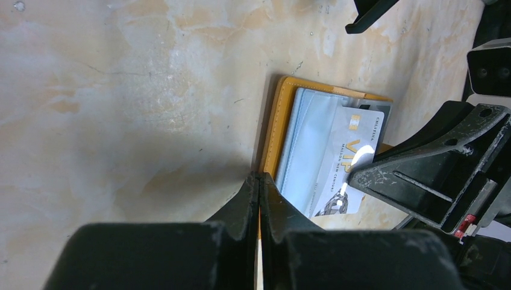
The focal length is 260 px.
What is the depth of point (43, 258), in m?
0.09
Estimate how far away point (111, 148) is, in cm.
9.9
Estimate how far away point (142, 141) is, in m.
0.11
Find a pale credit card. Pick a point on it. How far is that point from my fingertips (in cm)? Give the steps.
Where the fingertips would meet: at (259, 179), depth: about 14.9 cm
Pale credit card: at (357, 124), depth: about 18.6 cm
Ahead = object depth - fingertip depth = 18.6 - 14.9 = 3.7 cm
Right of the fingertips: about 7.0 cm
Down from the fingertips: about -3.4 cm
Straight-line distance = sqrt(ahead^2 + right^2 + down^2) = sqrt(3.7^2 + 7.0^2 + (-3.4)^2) = 8.6 cm
